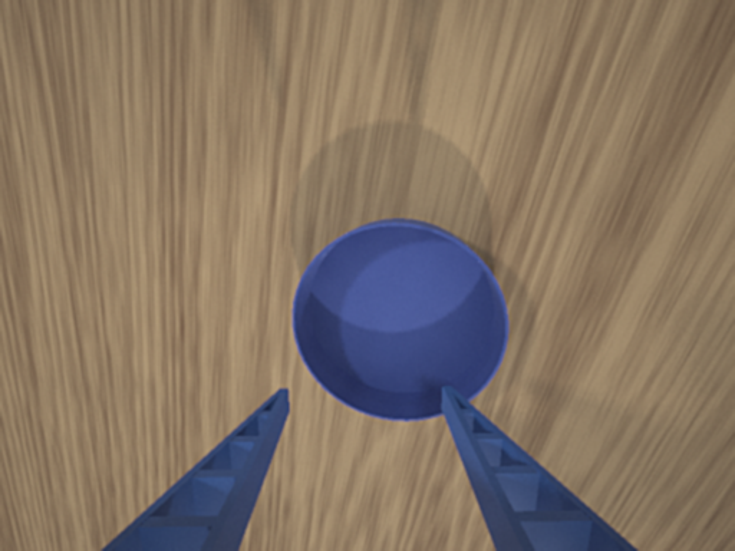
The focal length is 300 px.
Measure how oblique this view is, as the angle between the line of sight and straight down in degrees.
18

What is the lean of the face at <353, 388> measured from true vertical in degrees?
1

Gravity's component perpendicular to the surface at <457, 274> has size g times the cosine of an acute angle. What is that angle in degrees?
0

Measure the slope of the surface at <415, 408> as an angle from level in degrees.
90

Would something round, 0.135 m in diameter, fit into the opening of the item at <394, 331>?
Nope.

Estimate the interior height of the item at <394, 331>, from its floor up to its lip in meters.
0.018

